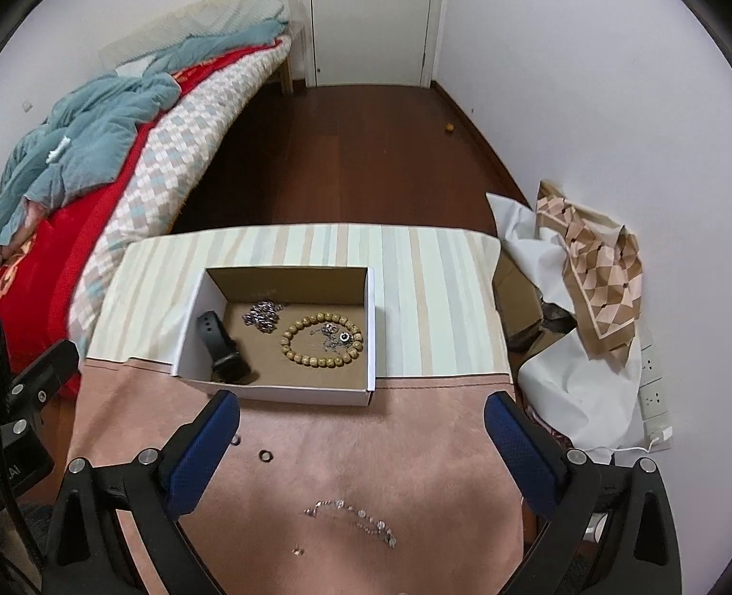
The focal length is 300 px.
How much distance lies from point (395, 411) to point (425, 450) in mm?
52

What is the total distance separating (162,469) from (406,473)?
25.1cm

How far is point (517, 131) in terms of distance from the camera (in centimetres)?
99.4

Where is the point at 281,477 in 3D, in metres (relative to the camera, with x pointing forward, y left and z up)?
(0.243, 0.082, -0.176)

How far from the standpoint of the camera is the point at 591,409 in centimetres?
50.9

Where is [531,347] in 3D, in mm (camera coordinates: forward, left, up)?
(657, -418, -122)

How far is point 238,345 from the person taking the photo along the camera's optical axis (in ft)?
1.022

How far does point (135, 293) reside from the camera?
0.342 metres

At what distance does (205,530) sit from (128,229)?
19.20 inches

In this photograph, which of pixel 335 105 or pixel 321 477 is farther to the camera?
pixel 335 105

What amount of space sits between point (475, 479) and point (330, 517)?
0.151 meters

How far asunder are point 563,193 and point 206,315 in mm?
1057

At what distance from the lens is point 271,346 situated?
1.028 ft

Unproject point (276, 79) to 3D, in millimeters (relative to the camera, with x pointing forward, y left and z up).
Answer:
(1680, 647, 1627)

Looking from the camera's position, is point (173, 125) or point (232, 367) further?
point (173, 125)

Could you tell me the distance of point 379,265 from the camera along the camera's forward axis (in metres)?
0.376

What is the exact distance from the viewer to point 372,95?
5.553ft

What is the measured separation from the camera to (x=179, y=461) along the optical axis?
60 mm

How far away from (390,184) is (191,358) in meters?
1.081

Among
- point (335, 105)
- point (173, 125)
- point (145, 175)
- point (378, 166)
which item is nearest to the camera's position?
point (145, 175)

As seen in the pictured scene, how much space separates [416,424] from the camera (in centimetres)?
27.7

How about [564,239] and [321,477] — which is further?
[564,239]

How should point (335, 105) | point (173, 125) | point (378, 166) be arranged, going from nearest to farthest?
point (173, 125)
point (378, 166)
point (335, 105)
